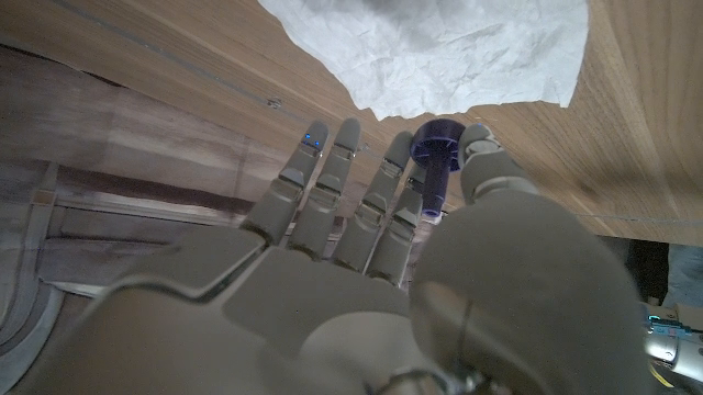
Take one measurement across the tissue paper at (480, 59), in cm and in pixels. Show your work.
Actual size ≈ 20.6 cm
Edge pixels: (319, 59), (581, 59)
Size in pixels = 581 − 319 = 262 px
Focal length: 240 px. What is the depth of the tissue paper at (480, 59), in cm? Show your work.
Depth = focal length × actual size ÷ size in pixels = 240 × 20.6 ÷ 262 = 18.9 cm
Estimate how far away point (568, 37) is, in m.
0.152
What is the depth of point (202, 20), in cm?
23.5
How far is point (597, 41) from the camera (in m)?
0.158
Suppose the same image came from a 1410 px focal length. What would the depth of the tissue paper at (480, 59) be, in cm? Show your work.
Depth = focal length × actual size ÷ size in pixels = 1410 × 20.6 ÷ 262 = 110.9 cm
